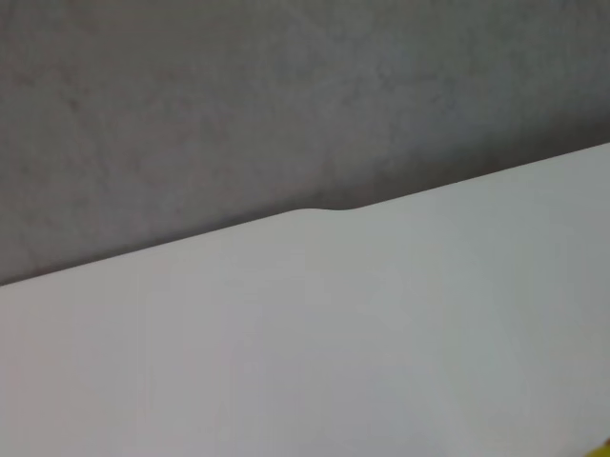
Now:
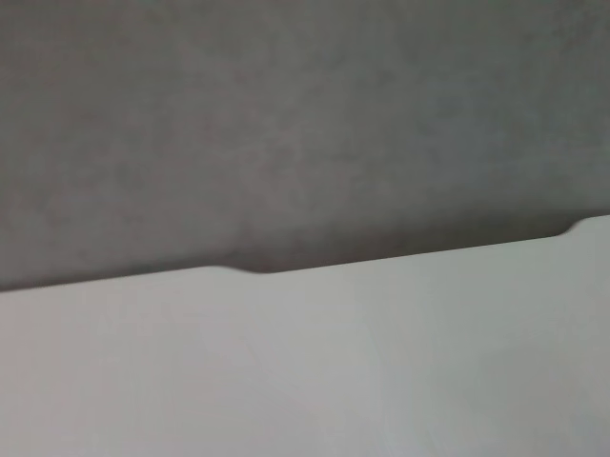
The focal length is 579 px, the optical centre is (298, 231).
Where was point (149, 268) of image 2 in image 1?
[241, 218]
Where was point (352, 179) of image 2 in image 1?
[428, 99]
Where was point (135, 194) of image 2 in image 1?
[218, 147]
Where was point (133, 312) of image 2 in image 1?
[234, 258]
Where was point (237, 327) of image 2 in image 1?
[334, 260]
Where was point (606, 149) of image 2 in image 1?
out of view
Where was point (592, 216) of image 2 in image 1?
out of view
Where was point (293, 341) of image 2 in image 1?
[390, 265]
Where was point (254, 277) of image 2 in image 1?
[343, 212]
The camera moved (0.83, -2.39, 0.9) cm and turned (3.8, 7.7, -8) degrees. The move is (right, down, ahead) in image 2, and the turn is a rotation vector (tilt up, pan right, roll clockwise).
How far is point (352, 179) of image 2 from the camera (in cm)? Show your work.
Same point in image 1: (428, 99)
Lens distortion: small
Corrected for the turn = (428, 99) rotated by (-3.8, -7.7, 8) degrees = (361, 155)
Shift in y = 155 − 179 = -24 px
Pixels from centre = 155 − 231 = -76 px
Depth = (focal length × move down − pixels from centre × move ahead) ÷ shift = (579 × (-2.39) − (-76) × 0.9) ÷ (-24) = (-1383.81 − (-68.4)) ÷ (-24) = -1315.41 ÷ (-24) = 54.8 cm
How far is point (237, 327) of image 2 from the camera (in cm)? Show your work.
Same point in image 1: (334, 260)
Lens distortion: small
Corrected for the turn = (334, 260) rotated by (-3.8, -7.7, 8) degrees = (249, 298)
Shift in y = 298 − 327 = -29 px
Pixels from centre = 298 − 231 = 67 px
Depth = (focal length × move down − pixels from centre × move ahead) ÷ shift = (579 × (-2.39) − 67 × 0.9) ÷ (-29) = (-1383.81 − 60.3) ÷ (-29) = -1444.11 ÷ (-29) = 49.8 cm
